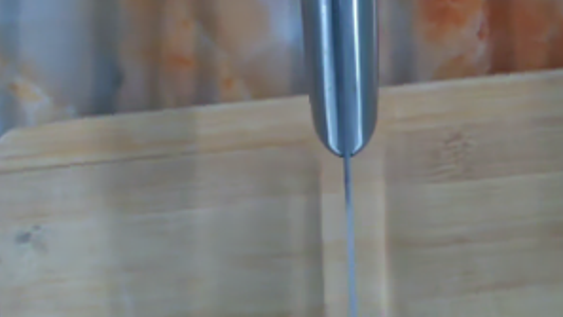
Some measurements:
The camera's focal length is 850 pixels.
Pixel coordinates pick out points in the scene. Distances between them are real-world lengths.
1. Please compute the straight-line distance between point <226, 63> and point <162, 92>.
28 mm
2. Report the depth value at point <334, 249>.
318 mm
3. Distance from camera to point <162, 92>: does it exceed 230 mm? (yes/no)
yes
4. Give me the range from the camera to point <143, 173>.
330 mm
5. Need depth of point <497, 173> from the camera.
314 mm
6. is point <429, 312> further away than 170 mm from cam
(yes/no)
yes
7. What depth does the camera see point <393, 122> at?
321 mm
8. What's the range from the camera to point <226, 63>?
349 mm
